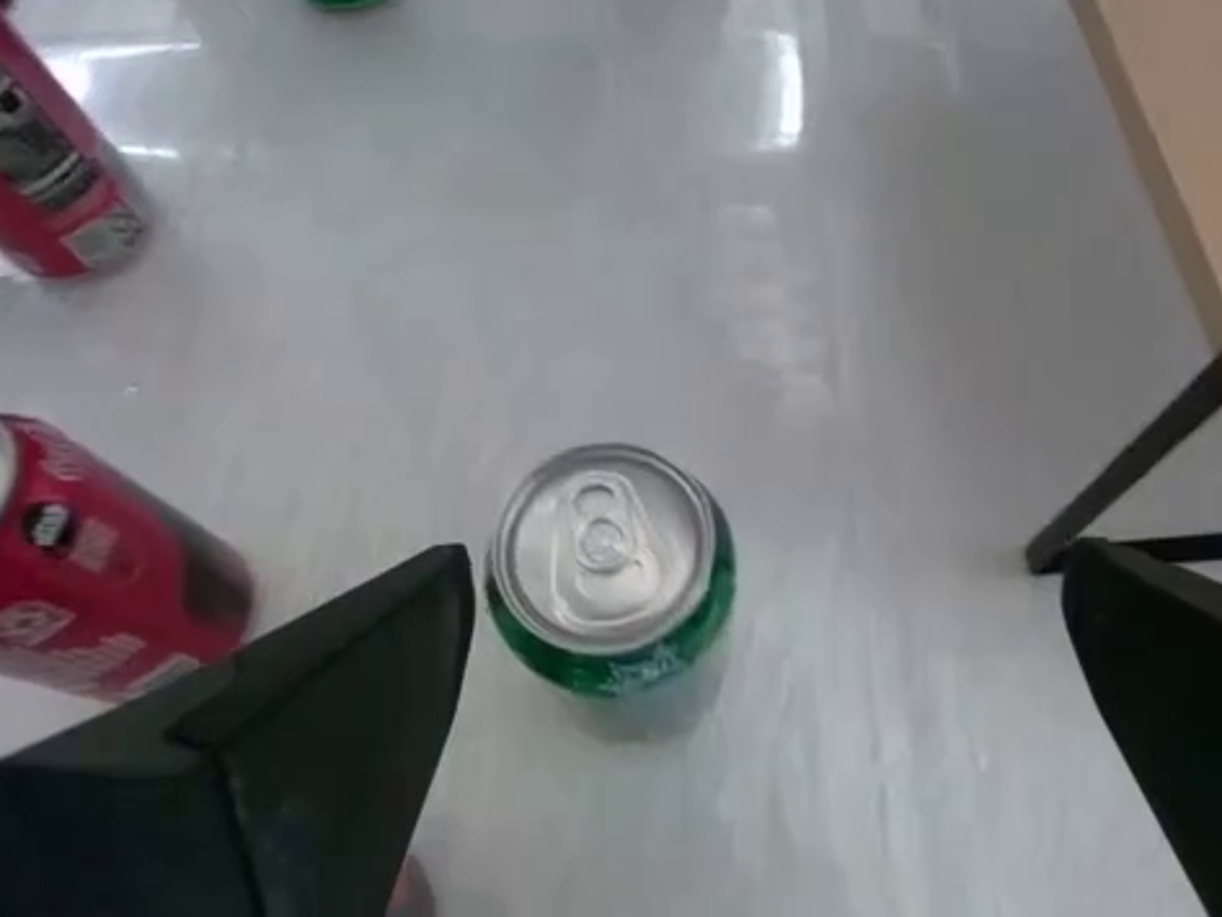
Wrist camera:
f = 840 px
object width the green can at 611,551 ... 2.4 inches
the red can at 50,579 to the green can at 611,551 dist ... 6.0 inches
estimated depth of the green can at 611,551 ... 8.1 inches
